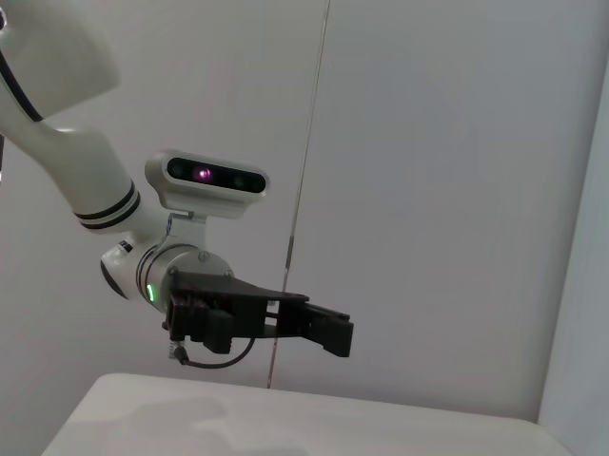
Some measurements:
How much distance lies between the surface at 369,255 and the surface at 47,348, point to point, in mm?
430 millimeters
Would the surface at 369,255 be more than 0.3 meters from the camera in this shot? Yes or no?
Yes
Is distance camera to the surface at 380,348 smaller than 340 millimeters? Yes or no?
No
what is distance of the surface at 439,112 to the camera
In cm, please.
76.2 centimeters
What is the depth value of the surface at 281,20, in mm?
723 millimeters
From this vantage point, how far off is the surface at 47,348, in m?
0.731 meters
